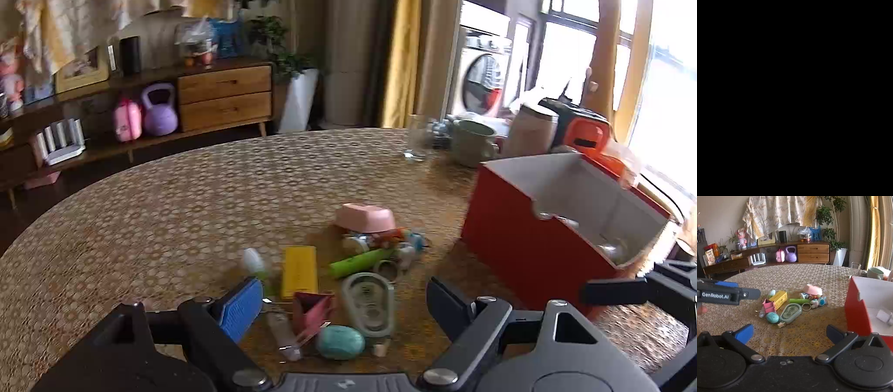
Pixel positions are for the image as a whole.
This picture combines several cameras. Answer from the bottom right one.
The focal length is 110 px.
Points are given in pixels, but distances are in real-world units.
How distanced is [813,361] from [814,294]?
33.2cm

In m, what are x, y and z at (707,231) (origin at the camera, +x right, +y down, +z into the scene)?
(-1.865, -1.391, 1.587)

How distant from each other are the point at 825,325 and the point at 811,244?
1533 millimetres

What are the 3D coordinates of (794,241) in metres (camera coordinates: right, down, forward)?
(0.002, -0.925, 1.817)

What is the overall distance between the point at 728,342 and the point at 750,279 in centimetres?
54.8

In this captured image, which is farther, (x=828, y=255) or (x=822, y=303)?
(x=828, y=255)

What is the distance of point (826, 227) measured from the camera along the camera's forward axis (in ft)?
5.164

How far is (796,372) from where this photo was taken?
4.4 cm

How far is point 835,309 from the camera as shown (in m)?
0.337

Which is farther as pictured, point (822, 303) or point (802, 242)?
point (802, 242)

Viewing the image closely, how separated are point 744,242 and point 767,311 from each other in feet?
6.394

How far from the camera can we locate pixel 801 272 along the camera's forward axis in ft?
1.950

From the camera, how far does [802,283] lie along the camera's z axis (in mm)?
490

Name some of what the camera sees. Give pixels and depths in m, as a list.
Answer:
- little white bottle (886, 316): 0.243 m
- red box (857, 313): 0.210 m
- big round table (807, 274): 0.570 m

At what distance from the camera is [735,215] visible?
1490 millimetres

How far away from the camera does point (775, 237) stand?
1.767 m

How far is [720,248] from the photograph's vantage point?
5.973ft

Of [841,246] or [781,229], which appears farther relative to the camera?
[781,229]
